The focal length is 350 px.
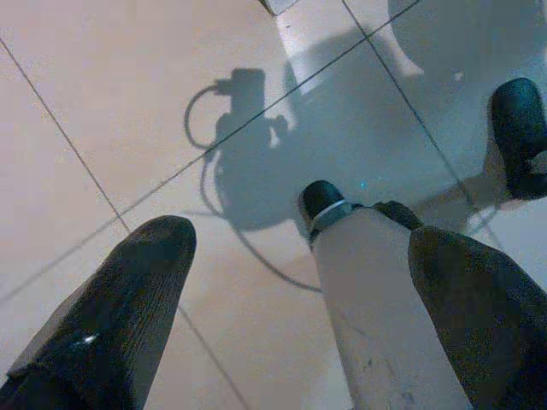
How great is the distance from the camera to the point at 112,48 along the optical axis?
605mm

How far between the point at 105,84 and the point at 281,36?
0.321 m

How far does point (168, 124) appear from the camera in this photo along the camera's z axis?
0.615m

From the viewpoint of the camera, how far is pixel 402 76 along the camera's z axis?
0.574m

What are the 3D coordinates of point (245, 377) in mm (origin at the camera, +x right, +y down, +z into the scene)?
(-59, 323, 665)

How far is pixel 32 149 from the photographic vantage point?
0.649 metres

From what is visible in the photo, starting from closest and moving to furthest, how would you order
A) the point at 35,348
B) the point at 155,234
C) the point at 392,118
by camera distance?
the point at 35,348
the point at 155,234
the point at 392,118

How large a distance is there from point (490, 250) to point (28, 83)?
0.788 m

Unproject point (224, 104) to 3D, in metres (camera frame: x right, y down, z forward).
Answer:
(-0.090, -0.178, 0.603)

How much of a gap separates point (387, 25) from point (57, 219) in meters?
0.684

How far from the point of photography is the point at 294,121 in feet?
1.972

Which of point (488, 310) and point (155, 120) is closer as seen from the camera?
point (488, 310)

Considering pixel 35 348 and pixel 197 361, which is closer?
pixel 35 348

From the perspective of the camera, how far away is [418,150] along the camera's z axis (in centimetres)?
58.6

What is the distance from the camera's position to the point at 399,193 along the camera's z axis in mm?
601

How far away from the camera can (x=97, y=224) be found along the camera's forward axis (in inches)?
25.70

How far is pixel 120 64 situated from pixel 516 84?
65.5 centimetres

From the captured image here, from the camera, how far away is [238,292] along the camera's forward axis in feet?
2.113

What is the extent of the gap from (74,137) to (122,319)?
68.5 centimetres

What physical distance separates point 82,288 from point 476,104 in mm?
642

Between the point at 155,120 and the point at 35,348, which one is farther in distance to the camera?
the point at 155,120

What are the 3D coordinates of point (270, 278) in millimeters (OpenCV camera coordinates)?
(-11, 129, 634)

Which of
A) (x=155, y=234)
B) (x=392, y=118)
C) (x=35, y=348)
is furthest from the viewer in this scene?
(x=392, y=118)
